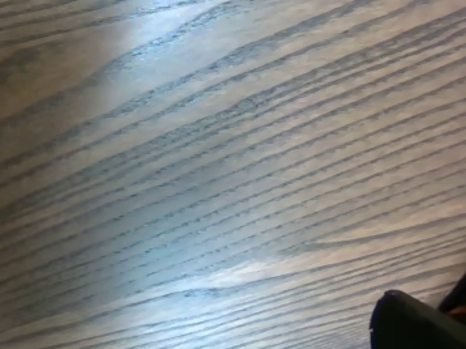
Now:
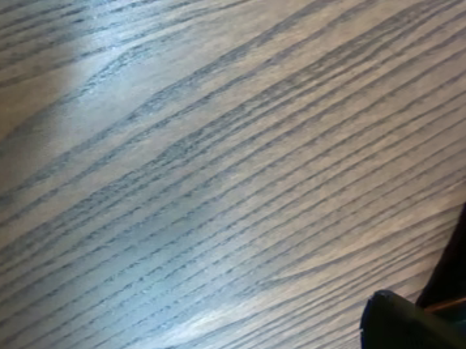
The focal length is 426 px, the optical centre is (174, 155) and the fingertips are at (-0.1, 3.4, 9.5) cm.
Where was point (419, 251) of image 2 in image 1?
[463, 241]
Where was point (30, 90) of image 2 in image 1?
[128, 29]
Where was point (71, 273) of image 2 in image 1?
[136, 203]
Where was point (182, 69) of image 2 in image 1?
[265, 29]
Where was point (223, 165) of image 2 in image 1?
[288, 125]
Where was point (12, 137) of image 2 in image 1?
[106, 70]
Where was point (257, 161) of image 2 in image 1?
[320, 126]
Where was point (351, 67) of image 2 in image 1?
[424, 49]
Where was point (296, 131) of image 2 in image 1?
[362, 103]
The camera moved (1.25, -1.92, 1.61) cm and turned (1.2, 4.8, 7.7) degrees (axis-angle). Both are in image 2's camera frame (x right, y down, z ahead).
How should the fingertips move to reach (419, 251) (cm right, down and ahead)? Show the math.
Same point in image 1: (463, 241)
Lens distortion: small
Without the rotation = (463, 241) rotated by (-1.2, -4.8, -7.7) degrees = (423, 210)
Shift in y = 210 − 251 = -41 px
Pixels from centre = 210 − 155 = 55 px
Depth = (focal length × move down − pixels from centre × move ahead) ÷ shift = (426 × (-1.92) − 55 × 1.61) ÷ (-41) = (-817.92 − 88.55) ÷ (-41) = -906.47 ÷ (-41) = 22.1 cm
Right of the camera = (x − centre x) × depth ÷ focal length = (419 − 174) × 22.1 ÷ 426 = 12.7 cm
Down from the camera = (y − centre y) × depth ÷ focal length = (251 − 155) × 22.1 ÷ 426 = 5.0 cm
From the fingertips = (right, down, depth) − fingertips = (12.7, 5.0, 22.1) − (-0.1, 3.4, 9.5) = (12.8, 1.6, 12.6) cm
Would the fingertips close on that exact spot? no
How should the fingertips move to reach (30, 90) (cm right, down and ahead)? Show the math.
Same point in image 1: (128, 29)
Lens distortion: small
Without the rotation = (128, 29) rotated by (-1.2, -4.8, -7.7) degrees = (76, 47)
Shift in x = 76 − 30 = 46 px
Pixels from centre = 76 − 174 = -98 px
Depth = (focal length × move right − pixels from centre × move ahead) ÷ shift = (426 × 1.25 − (-98) × 1.61) ÷ 46 = (532.5 − (-157.78)) ÷ 46 = 690.28 ÷ 46 = 15.0 cm
Right of the camera = (x − centre x) × depth ÷ focal length = (30 − 174) × 15.0 ÷ 426 = -5.1 cm
Down from the camera = (y − centre y) × depth ÷ focal length = (90 − 155) × 15.0 ÷ 426 = -2.3 cm
From the fingertips = (right, down, depth) − fingertips = (-5.1, -2.3, 15.0) − (-0.1, 3.4, 9.5) = (-5.0, -5.7, 5.5) cm
Would the fingertips close on that exact spot? no
